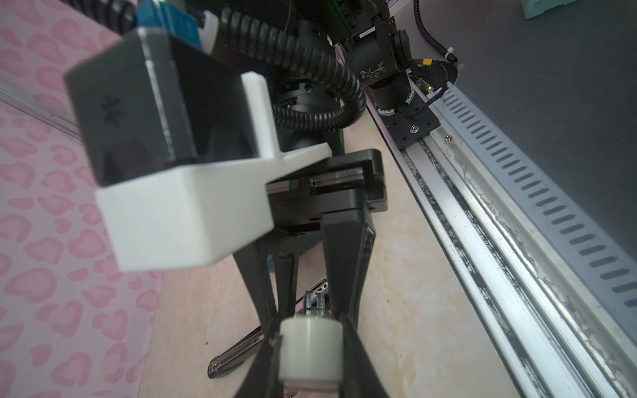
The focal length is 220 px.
> Roughly how far is point (59, 288) from the small white rounded plastic stapler at pixel (310, 352) in the actual scene?
0.742m.
> Could you tell me how far apart point (392, 109) and point (52, 101) really are?
0.889m.
> Which is at a greater distance from the camera, point (52, 101) or the small white rounded plastic stapler at pixel (310, 352)?
Point (52, 101).
> I want to know how far point (217, 308) is from the camera.
0.478m.
> Please report the distance between the lens and point (497, 113).
0.311m.
> Say the depth of point (392, 109).
0.396m.
